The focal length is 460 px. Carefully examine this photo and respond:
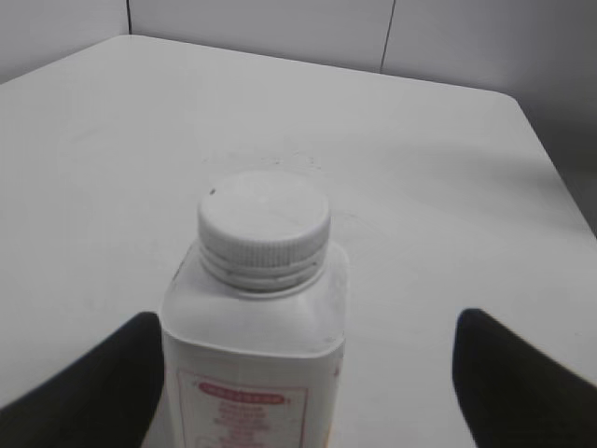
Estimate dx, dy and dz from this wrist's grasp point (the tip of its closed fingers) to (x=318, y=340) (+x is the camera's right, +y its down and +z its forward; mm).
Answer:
(3, 2, 9)

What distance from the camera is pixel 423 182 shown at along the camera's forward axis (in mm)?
413

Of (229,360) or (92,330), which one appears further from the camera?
(92,330)

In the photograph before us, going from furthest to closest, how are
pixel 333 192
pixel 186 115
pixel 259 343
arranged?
1. pixel 186 115
2. pixel 333 192
3. pixel 259 343

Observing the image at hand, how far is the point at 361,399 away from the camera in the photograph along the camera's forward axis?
0.756 feet

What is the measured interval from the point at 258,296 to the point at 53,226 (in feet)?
0.80

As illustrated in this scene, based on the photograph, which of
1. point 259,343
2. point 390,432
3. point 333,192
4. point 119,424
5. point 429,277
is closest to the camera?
point 119,424

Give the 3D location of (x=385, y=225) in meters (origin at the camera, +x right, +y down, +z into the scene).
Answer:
(0.067, 0.013, 0.355)

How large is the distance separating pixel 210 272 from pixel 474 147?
41.9 centimetres

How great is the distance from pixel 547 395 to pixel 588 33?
0.63 meters

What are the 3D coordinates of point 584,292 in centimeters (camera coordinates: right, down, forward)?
(19.4, 5.7, 31.4)

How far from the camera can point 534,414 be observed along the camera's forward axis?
8.3cm

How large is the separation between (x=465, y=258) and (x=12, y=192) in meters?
0.34

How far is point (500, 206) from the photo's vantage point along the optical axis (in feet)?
1.29

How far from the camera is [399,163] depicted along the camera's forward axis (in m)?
0.44

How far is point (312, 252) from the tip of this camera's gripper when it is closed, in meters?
0.03

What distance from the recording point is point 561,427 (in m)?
0.07

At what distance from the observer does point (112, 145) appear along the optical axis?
1.357 feet

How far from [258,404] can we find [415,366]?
142 mm

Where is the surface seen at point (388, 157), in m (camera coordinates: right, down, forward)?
(0.088, -0.050, 0.447)

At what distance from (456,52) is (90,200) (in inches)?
19.71

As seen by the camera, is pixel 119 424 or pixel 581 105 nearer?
pixel 119 424

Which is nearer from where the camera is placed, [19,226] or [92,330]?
[92,330]

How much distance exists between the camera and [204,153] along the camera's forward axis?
1.370 ft

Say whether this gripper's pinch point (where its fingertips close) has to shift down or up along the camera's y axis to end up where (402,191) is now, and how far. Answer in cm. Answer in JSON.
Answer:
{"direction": "up", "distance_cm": 5.0}

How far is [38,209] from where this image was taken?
0.33m

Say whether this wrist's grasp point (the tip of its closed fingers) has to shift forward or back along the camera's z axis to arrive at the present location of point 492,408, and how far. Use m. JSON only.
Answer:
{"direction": "back", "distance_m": 0.021}
